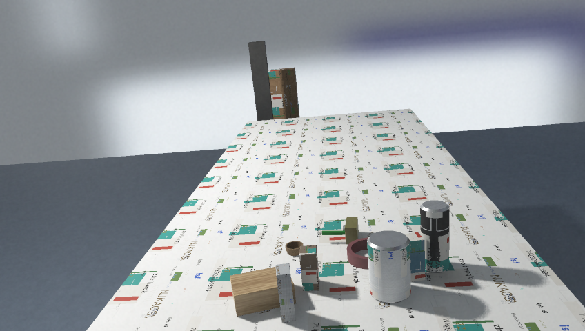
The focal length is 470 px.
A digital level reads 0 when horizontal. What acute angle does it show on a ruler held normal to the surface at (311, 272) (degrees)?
0 degrees
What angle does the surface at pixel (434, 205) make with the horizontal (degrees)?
1 degree
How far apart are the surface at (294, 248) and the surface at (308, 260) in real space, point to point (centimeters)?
18.4 cm
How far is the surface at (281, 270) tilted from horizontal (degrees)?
0 degrees
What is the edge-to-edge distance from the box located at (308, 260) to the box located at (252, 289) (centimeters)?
2.2 cm
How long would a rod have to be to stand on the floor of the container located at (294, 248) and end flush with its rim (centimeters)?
1.3 cm
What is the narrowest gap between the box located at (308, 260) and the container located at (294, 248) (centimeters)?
10.5 cm
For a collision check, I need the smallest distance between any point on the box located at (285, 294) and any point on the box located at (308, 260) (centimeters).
5.5 cm
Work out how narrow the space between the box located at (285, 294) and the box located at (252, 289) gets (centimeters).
0.9 cm
